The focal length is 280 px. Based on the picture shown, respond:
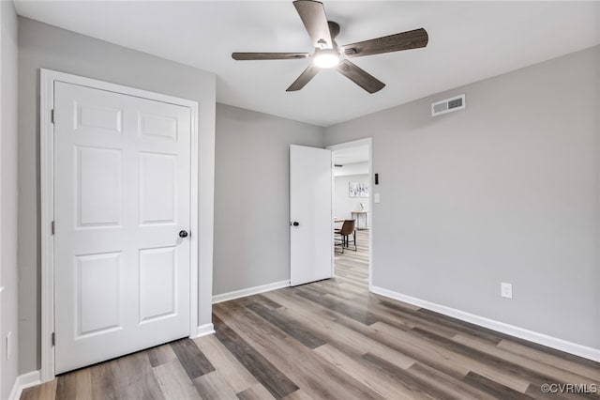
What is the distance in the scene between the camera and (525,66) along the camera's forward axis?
8.32 ft

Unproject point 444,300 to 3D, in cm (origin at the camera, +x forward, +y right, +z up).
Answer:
(312, 161, -111)

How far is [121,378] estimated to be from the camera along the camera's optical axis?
6.42 ft

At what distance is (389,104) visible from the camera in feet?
11.7

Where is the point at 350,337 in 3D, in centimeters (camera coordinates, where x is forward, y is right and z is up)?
(258, 46, -126)

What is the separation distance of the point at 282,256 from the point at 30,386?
2732 millimetres

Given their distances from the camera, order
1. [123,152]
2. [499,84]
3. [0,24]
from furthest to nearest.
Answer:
[499,84] > [123,152] > [0,24]

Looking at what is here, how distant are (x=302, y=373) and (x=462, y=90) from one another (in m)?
3.10

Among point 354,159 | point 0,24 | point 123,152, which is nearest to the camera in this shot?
point 0,24

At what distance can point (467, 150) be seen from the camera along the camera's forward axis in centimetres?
295

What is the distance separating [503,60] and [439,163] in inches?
44.0

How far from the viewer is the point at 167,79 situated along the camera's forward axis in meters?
2.45

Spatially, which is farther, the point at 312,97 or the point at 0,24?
the point at 312,97

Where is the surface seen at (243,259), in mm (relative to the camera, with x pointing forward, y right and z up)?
(3693, -746, -783)

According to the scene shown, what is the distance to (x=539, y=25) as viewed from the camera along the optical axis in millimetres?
1963

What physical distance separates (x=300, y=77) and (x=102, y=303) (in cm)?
230

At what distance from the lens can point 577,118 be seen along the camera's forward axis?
2.30 m

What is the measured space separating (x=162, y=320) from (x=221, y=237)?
127 centimetres

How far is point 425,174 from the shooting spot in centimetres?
333

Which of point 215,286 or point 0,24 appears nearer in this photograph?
point 0,24

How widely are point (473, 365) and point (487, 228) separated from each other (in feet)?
4.28

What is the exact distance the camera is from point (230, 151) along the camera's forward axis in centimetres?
359

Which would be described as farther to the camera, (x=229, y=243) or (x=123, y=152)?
(x=229, y=243)
